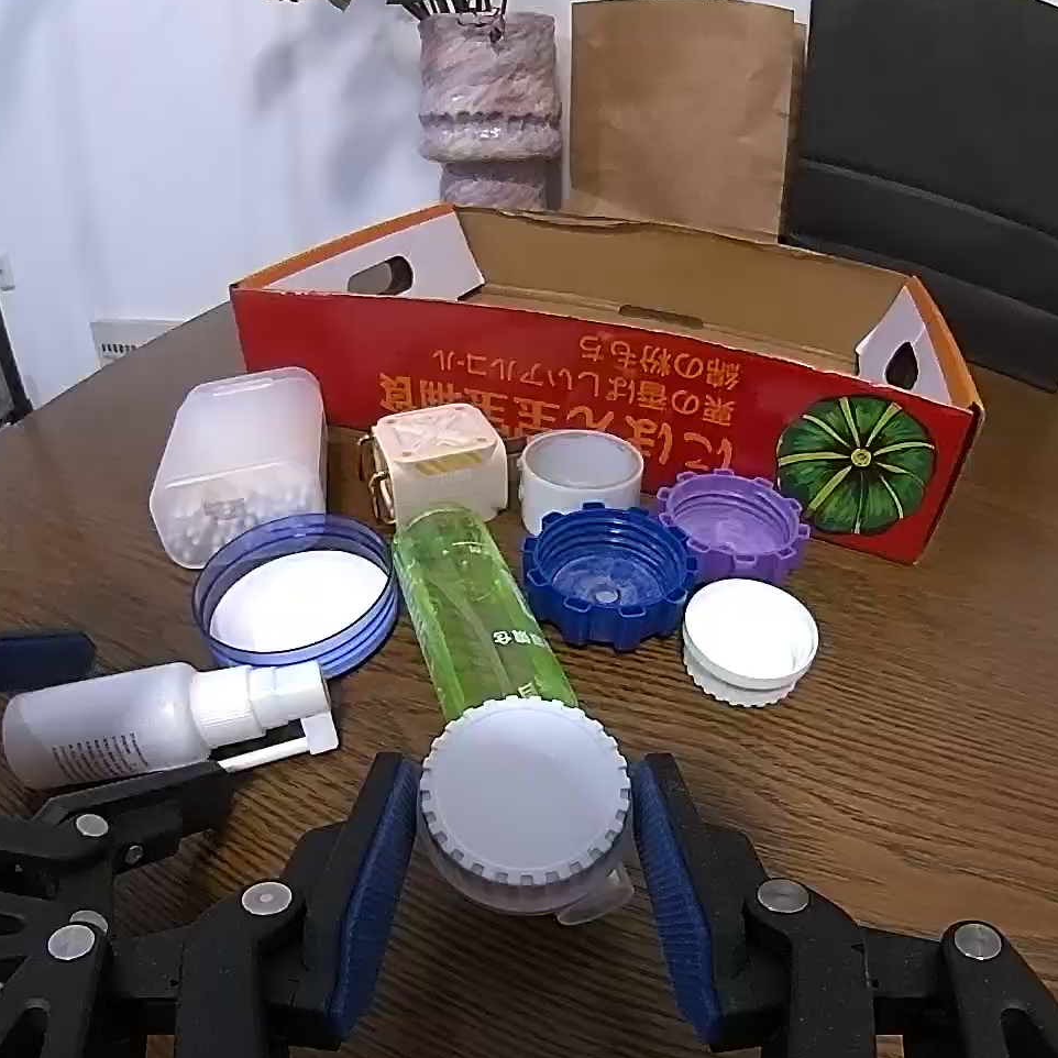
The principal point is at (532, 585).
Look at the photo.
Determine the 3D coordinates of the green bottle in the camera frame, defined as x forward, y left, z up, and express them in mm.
(167, 11, -13)
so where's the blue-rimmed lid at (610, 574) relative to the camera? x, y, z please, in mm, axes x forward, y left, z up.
(211, -27, 6)
